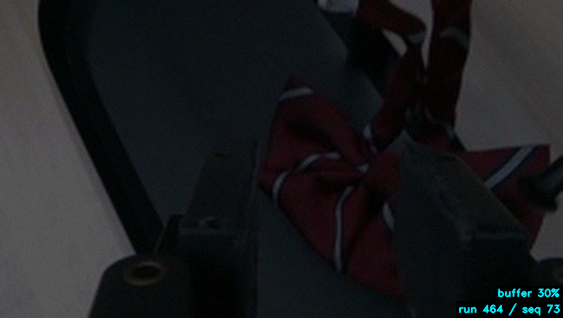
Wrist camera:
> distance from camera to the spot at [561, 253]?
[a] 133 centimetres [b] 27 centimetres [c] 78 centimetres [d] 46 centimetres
b
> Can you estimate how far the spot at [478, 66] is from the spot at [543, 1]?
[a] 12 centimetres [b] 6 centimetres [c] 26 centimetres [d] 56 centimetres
b
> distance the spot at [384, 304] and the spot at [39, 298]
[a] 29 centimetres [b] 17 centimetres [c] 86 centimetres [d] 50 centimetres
b
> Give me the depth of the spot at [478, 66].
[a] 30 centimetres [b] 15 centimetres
a
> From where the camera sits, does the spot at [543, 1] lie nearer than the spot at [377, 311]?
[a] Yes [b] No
b
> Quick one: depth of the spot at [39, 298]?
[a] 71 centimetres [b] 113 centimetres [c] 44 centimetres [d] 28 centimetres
d
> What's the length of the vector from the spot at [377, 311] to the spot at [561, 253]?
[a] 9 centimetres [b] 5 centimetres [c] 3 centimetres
a
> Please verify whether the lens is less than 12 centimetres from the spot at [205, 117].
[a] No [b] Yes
a
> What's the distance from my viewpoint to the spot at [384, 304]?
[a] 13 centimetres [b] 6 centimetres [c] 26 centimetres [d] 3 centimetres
c
